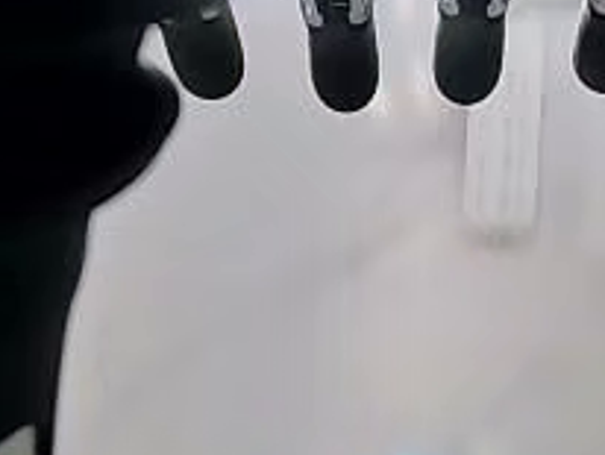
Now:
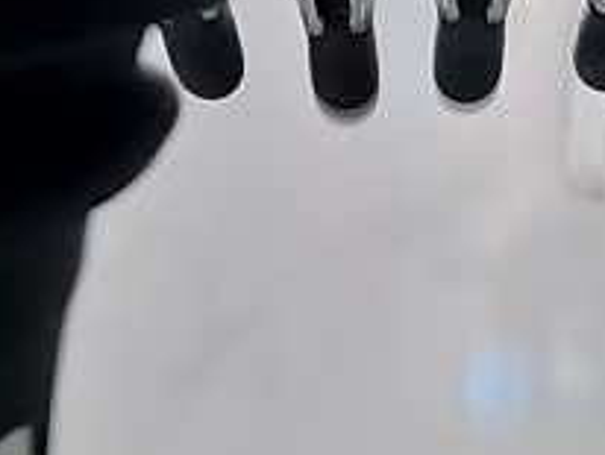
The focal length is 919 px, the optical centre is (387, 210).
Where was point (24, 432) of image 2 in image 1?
on the gripper
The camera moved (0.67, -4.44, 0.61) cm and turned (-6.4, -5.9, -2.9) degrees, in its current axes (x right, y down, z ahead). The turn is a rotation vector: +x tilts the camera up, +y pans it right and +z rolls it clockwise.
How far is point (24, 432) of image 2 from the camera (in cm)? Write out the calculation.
Match in image 1: it moves with the camera, so can't triangulate
Depth by eye ≈ 7.3 cm
